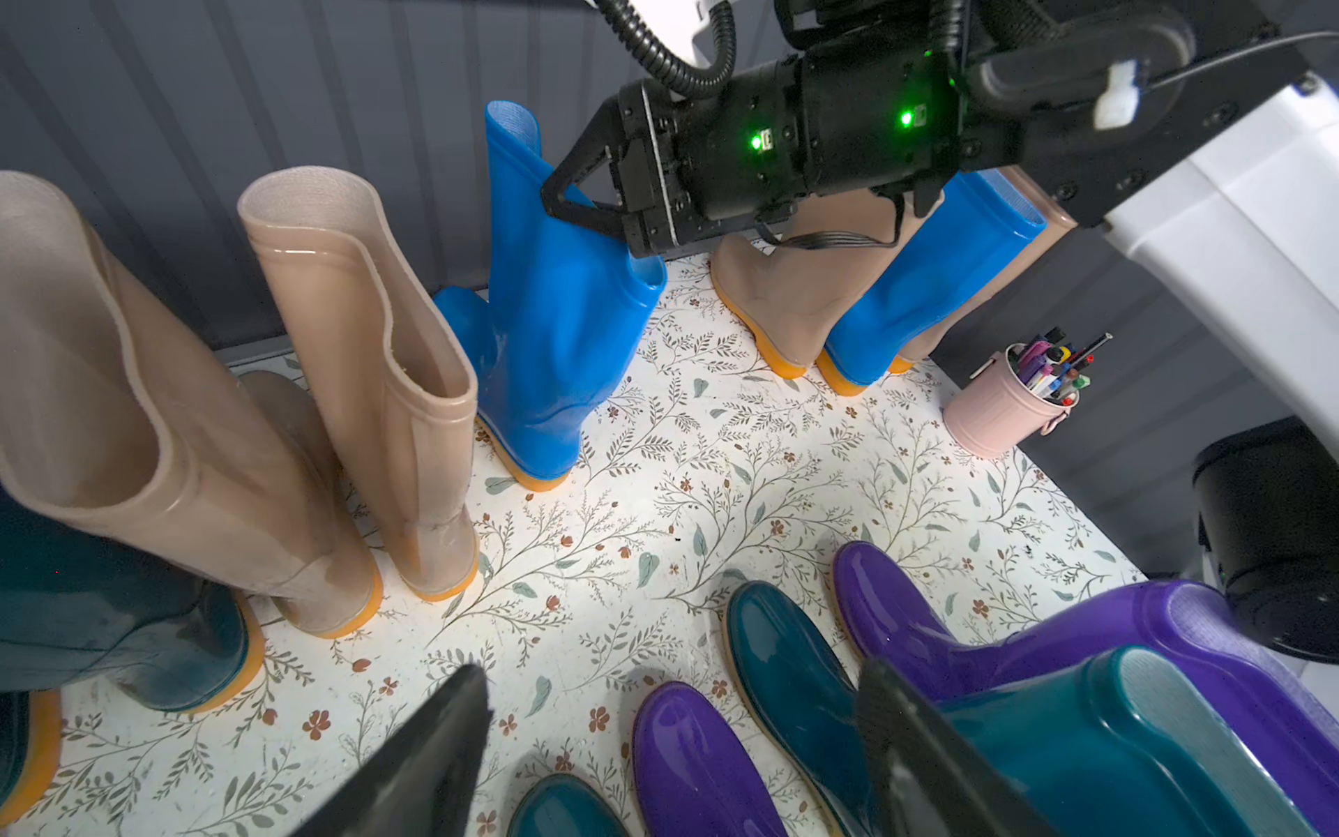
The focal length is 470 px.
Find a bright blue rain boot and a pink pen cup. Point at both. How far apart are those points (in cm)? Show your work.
Bright blue rain boot: at (978, 231), depth ~ 44.9 cm
Pink pen cup: at (997, 413), depth ~ 58.7 cm
Offset in the image plane ~ 20.0 cm
Depth offset = 58.7 - 44.9 = 13.8 cm
Straight-line distance = sqrt(offset in the image plane**2 + depth offset**2) = sqrt(20.0**2 + 13.8**2) = 24.3 cm
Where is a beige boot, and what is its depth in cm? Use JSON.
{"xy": [178, 460], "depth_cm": 15.6}
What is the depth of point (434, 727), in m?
0.075
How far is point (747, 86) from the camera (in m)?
0.203
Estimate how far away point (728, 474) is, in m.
0.521
